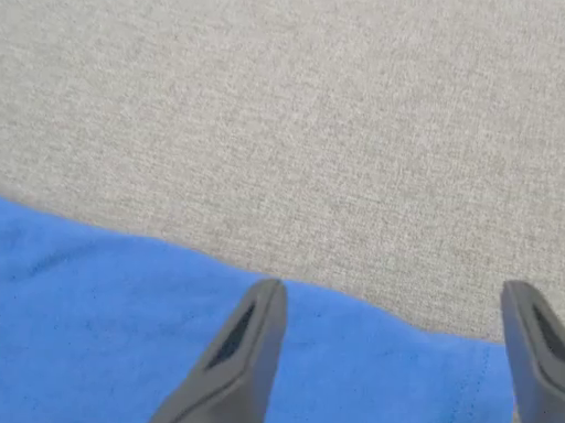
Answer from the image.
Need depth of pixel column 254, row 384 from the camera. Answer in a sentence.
Relative to the camera, pixel column 254, row 384 sits at a depth of 8.7 centimeters.
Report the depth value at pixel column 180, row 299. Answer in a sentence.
The z-distance from the camera to pixel column 180, row 299 is 22.8 centimeters.
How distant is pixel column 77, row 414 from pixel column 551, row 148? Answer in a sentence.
In the real scene, pixel column 551, row 148 and pixel column 77, row 414 are separated by 23.3 centimeters, point to point.
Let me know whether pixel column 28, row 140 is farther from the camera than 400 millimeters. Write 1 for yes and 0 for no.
0
